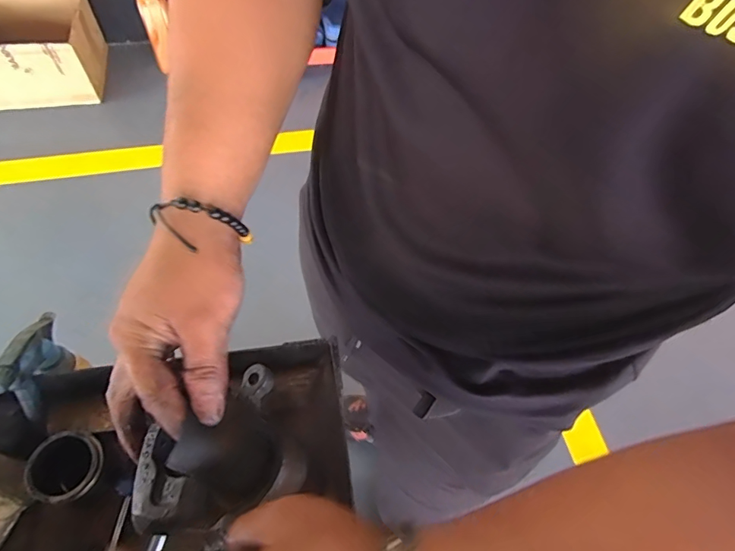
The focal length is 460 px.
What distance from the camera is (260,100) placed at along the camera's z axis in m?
0.297

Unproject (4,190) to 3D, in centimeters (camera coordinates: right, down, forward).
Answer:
(-116.6, -27.2, 147.0)

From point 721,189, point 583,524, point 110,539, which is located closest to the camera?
point 721,189

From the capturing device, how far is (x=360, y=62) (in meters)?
0.256

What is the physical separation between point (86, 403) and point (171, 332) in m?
0.212

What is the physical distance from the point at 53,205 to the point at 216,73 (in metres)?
1.507

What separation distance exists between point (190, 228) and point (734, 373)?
1.873ft

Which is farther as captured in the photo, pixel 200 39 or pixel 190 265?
pixel 200 39

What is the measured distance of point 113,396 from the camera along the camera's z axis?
29.3 cm

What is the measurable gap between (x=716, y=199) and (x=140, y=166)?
1739mm

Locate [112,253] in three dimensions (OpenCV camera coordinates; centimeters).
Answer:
(-82.1, -7.0, 147.3)

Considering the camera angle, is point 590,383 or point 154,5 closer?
point 590,383

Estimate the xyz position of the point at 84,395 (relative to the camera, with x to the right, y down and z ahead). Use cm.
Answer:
(-25.0, 10.7, 40.5)

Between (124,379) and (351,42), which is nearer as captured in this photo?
(351,42)

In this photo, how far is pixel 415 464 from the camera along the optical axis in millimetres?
538

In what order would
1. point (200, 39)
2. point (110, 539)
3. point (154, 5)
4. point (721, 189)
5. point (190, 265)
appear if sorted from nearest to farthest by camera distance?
point (721, 189) → point (190, 265) → point (200, 39) → point (110, 539) → point (154, 5)

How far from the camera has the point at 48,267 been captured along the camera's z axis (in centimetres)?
139.6

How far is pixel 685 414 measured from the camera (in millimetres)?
503

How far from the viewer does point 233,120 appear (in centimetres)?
28.8

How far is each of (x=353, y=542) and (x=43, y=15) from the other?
6.845 ft

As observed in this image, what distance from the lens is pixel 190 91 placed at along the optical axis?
28.4 cm

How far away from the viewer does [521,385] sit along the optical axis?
38.8 cm

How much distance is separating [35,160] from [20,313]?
0.558m
